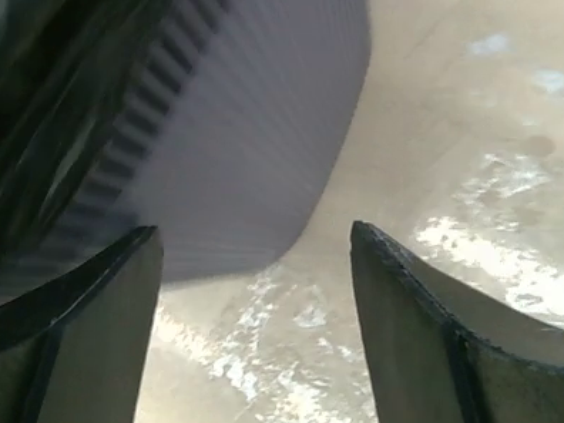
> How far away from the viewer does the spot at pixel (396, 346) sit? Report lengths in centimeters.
I'd say 10.7 centimeters.
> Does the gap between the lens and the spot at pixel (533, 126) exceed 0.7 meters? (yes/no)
no
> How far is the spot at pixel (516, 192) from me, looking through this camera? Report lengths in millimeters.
Its depth is about 294 millimeters.
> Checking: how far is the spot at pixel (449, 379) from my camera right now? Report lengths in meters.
The camera is 0.080 meters from the spot at pixel (449, 379).
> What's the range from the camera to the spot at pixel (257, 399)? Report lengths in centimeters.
31.8 centimeters from the camera.
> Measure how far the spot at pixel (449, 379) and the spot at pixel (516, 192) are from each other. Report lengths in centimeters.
Looks like 23.8 centimeters.
